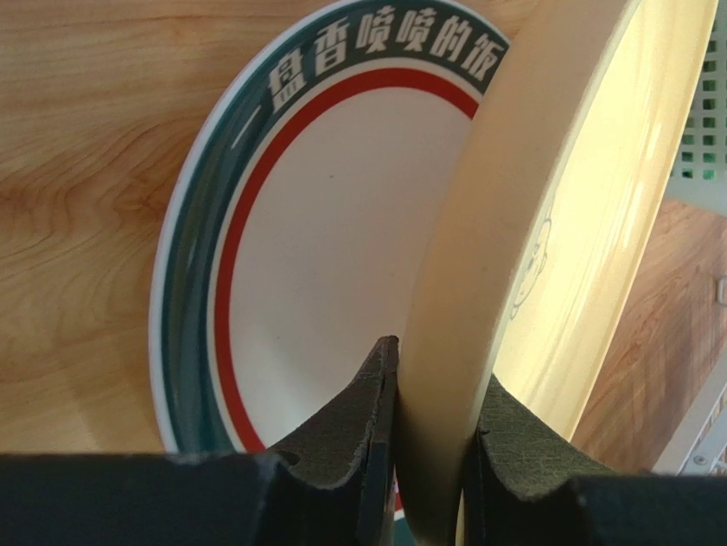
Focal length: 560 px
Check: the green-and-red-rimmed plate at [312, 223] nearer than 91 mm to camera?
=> no
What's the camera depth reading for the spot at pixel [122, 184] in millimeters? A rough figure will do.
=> ~145 mm
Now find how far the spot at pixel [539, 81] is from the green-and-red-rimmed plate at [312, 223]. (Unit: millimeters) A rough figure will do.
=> ~105 mm
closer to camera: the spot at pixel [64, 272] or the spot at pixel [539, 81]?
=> the spot at pixel [539, 81]
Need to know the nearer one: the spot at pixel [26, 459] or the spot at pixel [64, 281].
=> the spot at pixel [26, 459]
